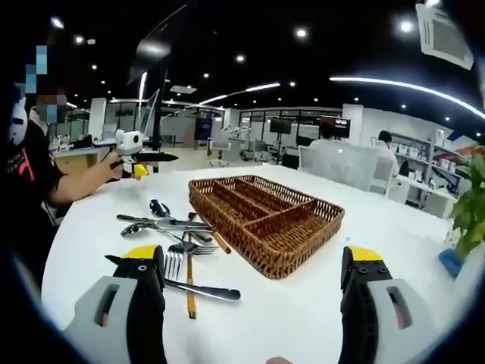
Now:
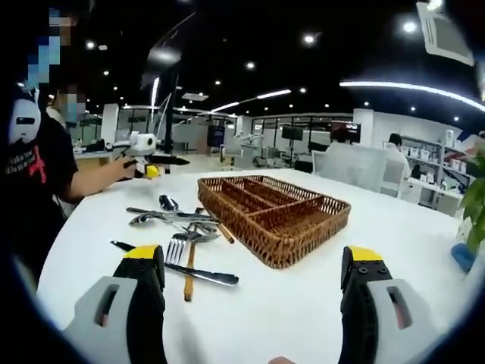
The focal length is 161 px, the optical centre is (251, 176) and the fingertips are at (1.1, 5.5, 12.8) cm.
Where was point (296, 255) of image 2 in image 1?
[294, 265]
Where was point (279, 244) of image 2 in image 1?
[278, 258]
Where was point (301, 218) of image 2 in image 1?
[295, 222]
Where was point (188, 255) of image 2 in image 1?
[186, 269]
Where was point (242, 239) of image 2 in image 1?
[238, 248]
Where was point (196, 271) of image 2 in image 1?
[196, 287]
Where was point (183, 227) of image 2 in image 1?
[178, 237]
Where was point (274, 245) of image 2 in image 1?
[274, 258]
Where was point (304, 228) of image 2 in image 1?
[299, 235]
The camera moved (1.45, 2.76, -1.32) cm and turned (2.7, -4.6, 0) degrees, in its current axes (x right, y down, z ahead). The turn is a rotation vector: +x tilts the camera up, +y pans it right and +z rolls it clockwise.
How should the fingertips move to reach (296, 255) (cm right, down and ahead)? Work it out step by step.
Match in image 1: (294, 265)
Lens distortion: too large to triangulate
Depth ≈ 20.7 cm
Right of the camera ≈ 6.6 cm
Down from the camera ≈ 11.7 cm
Offset = (right, down, depth) - fingertips = (6.6, 11.7, 20.7) - (1.1, 5.5, 12.8) = (5.5, 6.2, 7.9) cm
Is that point where the fingertips would close? no
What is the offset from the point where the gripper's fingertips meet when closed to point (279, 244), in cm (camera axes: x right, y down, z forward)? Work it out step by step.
Match in image 1: (278, 258)
Lens distortion: too large to triangulate
Depth ≈ 19.2 cm
Right of the camera ≈ 3.6 cm
Down from the camera ≈ 8.8 cm
Offset = (right, down, depth) - fingertips = (3.6, 8.8, 19.2) - (1.1, 5.5, 12.8) = (2.5, 3.3, 6.4) cm
Is that point where the fingertips would close? no
